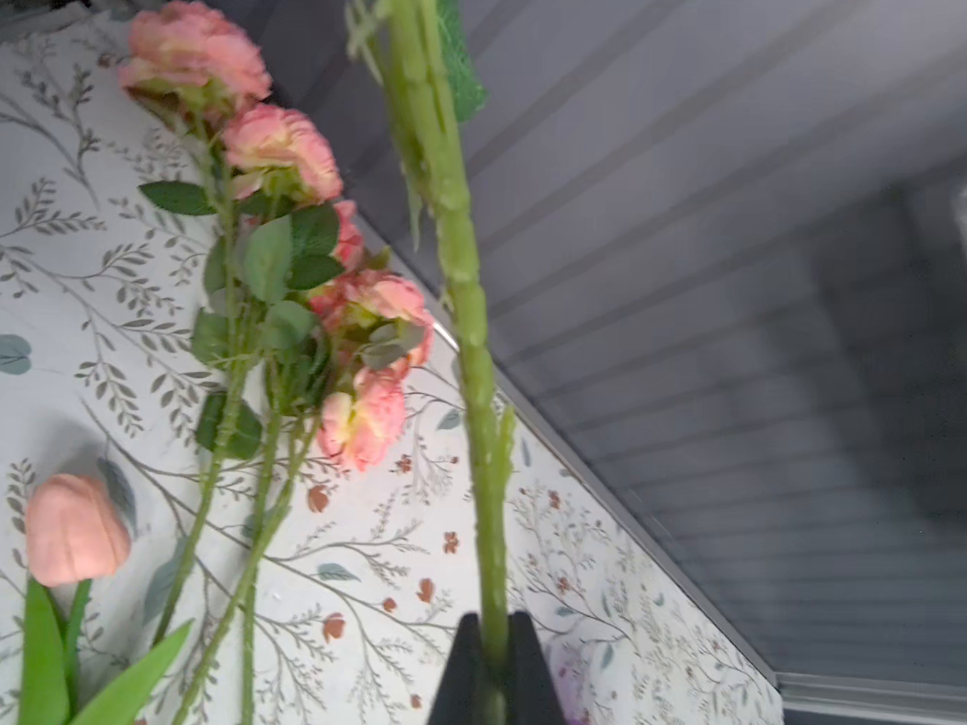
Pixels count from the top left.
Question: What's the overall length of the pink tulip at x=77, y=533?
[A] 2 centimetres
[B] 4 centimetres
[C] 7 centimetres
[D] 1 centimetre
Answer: B

